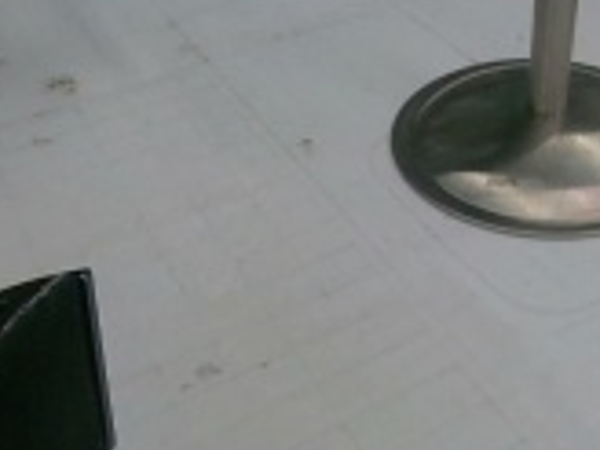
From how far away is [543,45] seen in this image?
350 mm

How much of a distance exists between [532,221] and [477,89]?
0.107 meters

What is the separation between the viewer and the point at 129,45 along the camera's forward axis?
498mm

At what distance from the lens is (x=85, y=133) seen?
1.401 ft

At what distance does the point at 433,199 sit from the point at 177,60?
20.1cm

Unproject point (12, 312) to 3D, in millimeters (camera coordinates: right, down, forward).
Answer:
(-28, 9, 81)

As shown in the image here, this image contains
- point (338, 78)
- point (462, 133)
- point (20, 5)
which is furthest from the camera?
point (20, 5)

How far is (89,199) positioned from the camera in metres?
0.385

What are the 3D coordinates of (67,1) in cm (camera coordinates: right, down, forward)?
(-15.0, -14.7, 55.5)

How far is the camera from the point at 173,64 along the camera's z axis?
47.5 centimetres

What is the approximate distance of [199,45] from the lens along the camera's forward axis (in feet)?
1.609

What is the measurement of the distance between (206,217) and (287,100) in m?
0.100

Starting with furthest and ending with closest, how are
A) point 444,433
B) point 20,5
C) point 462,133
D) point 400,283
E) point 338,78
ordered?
point 20,5 > point 338,78 > point 462,133 > point 400,283 > point 444,433

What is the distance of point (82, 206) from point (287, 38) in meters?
0.174

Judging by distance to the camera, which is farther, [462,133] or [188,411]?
[462,133]

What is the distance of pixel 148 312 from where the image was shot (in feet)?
1.059

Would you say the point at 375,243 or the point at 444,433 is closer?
the point at 444,433

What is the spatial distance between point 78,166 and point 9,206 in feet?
0.125

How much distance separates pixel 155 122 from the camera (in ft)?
1.407

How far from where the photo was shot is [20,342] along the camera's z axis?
0.078m

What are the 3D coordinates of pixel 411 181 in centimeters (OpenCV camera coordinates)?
(5.2, -2.0, 36.4)

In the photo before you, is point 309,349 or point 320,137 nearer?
point 309,349

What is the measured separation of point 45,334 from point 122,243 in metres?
0.278
